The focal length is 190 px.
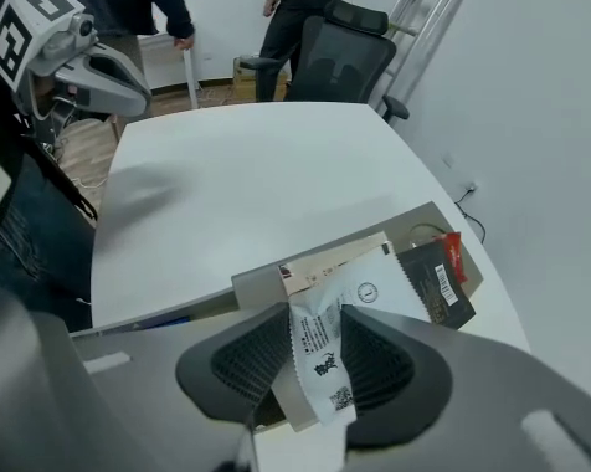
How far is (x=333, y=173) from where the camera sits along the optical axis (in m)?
0.289

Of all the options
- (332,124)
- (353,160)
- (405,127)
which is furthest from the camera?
(405,127)

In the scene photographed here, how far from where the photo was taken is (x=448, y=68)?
78.4cm

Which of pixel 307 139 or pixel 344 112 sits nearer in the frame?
pixel 307 139

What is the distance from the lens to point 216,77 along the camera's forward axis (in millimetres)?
1663

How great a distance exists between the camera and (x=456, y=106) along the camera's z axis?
0.883 m

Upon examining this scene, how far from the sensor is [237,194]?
24.9 centimetres

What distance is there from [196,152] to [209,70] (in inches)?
89.80

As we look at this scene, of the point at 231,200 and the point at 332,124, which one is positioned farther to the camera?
the point at 332,124

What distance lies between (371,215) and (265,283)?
0.638ft

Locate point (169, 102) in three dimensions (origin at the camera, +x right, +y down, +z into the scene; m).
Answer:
(-1.408, -1.375, 1.540)

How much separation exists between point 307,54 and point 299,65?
7.7 centimetres

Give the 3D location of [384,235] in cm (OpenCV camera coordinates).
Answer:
(8.5, 0.1, 16.9)

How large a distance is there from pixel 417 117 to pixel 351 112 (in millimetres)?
1420

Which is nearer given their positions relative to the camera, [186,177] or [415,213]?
[415,213]

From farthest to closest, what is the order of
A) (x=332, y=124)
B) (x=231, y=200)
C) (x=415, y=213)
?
(x=332, y=124) → (x=231, y=200) → (x=415, y=213)

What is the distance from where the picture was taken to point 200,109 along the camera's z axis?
325 millimetres

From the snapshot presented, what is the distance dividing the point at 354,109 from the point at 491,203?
133.5cm

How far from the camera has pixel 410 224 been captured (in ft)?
0.588

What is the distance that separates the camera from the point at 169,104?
1.522 m

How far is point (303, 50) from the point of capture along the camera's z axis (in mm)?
742

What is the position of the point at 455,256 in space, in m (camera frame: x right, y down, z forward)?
(0.162, 0.026, 0.153)

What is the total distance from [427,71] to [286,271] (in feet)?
6.186
